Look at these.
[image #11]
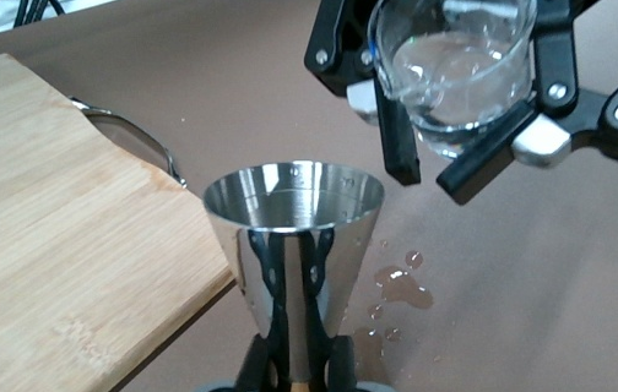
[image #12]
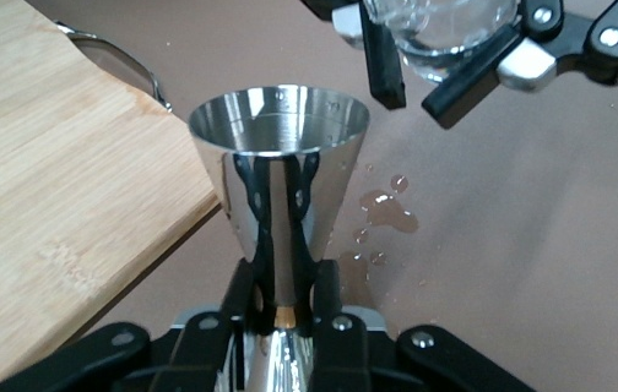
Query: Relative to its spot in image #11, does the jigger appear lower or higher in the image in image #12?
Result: higher
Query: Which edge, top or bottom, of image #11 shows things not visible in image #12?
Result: top
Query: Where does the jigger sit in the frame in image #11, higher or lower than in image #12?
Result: lower
